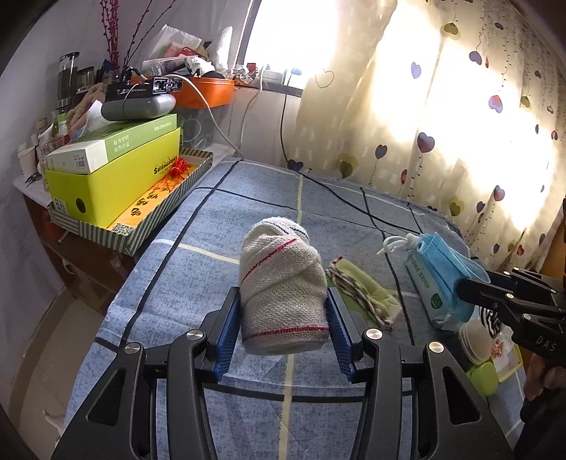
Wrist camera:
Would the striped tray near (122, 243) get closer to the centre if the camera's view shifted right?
no
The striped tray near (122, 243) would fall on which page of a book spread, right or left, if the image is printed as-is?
left
